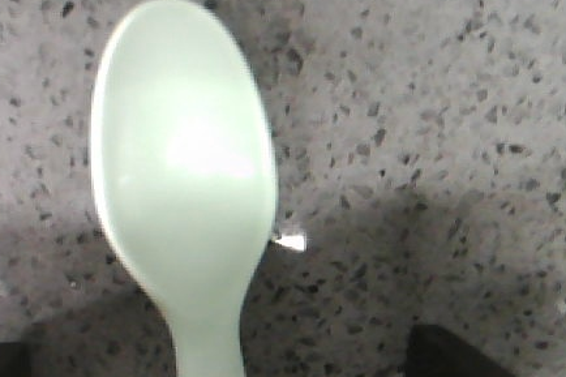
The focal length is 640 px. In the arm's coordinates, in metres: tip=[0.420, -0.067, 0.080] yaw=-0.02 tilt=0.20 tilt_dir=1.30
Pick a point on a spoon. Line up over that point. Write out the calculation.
Spoon: at (181, 149)
Where the gripper would land: (217, 375)
Error right in the picture: about -0.007 m
Error up in the picture: about 0.042 m
Picture right, in the arm's axes = (cos(yaw), sin(yaw)) = (cos(-0.02), sin(-0.02)) = (1.000, -0.020)
Picture up, in the arm's axes = (-sin(yaw), cos(yaw)) = (0.020, 1.000)
Move = error right * picture right + error up * picture up = -0.007 * (1.000, -0.020) + 0.042 * (0.020, 1.000) = (-0.006, 0.042) m
Goal = tip + move = (0.420, -0.067) + (-0.006, 0.042) = (0.414, -0.025) m
Distance to move = sqrt((-0.006)^2 + 0.042^2) = 0.042 m
Lined up to begin with (within 0.02 m)? 0.042 >= 0.02, so no
